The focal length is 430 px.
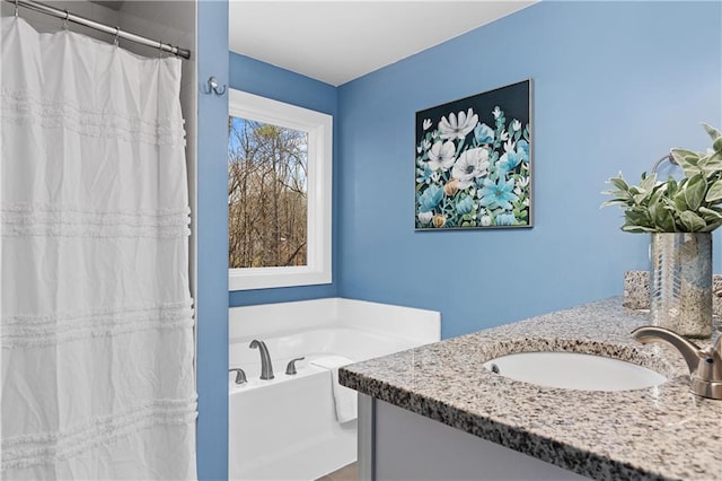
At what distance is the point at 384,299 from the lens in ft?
10.2

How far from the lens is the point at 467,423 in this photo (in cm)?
61

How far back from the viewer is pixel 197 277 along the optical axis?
5.59ft

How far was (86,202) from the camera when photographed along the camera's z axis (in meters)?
1.49

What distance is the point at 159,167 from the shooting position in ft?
5.37

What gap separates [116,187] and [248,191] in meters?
1.47

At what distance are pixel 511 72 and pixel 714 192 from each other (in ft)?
5.20

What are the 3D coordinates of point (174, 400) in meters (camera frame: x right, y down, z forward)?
(-0.70, 0.60, 1.62)

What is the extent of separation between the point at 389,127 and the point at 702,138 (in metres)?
1.79

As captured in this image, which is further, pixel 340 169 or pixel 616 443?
pixel 340 169

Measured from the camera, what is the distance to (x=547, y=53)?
2.22m

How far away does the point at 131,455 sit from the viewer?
157 centimetres

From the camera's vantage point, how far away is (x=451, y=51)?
2650 mm

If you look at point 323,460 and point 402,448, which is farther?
point 323,460

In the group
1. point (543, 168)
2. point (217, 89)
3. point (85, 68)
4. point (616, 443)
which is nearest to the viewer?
point (616, 443)

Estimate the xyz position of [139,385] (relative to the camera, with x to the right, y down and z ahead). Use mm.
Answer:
(-812, 531, 1590)

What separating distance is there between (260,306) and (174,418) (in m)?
1.36

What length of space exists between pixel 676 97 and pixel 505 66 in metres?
0.86

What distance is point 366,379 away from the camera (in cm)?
77

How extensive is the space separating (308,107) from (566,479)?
3084mm

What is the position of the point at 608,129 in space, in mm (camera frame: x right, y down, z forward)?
(1144, -513, 2006)

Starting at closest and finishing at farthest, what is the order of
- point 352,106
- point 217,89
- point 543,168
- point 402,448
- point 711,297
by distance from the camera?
point 402,448 → point 711,297 → point 217,89 → point 543,168 → point 352,106

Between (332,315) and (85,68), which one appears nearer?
(85,68)
